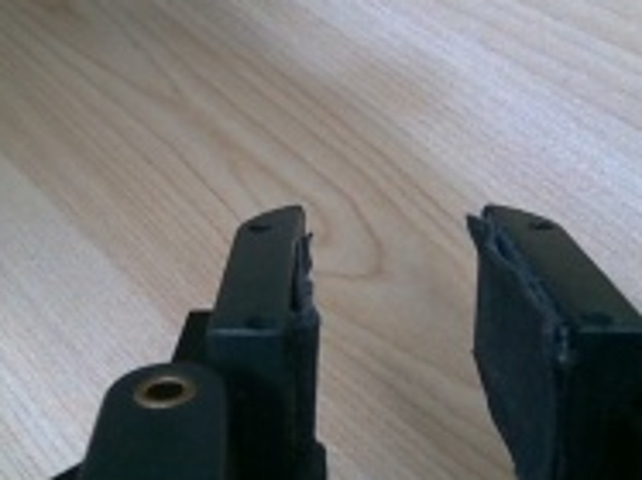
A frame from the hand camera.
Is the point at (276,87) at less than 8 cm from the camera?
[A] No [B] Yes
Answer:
[A] No
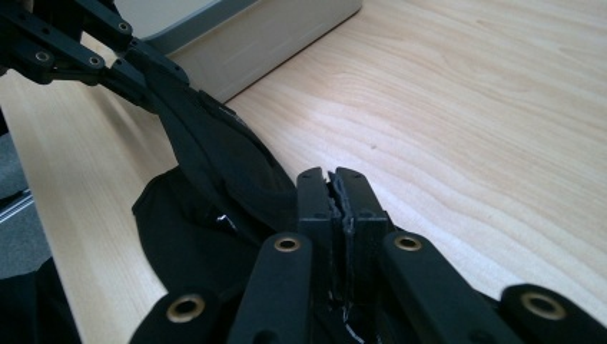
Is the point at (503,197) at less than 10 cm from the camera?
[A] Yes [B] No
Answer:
[B] No
